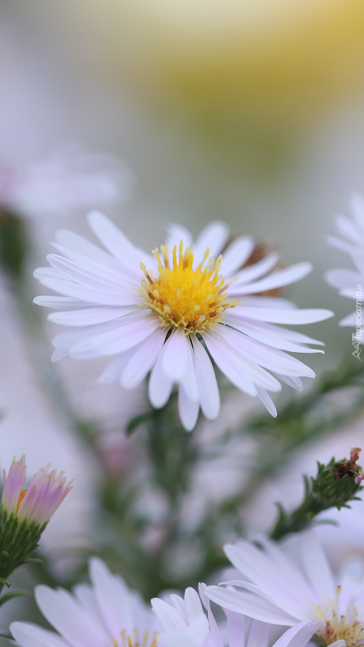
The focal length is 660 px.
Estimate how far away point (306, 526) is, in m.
0.059
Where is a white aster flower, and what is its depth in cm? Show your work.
Position in the image: (179, 315)
Edge pixels: (34, 274), (321, 351)
Span in the image = sqrt((321 - 34)^2 + (351 - 274)^2) = 297 px
Physical span: about 2.6 cm
Distance = focal length * physical span / span in the image = 660 * 2.6 / 297 = 5.8 cm
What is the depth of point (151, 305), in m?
0.060
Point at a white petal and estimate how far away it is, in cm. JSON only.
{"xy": [284, 314], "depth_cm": 6.1}
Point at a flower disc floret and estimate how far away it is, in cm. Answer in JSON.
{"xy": [186, 290], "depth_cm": 6.1}
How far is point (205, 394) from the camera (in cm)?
5.0
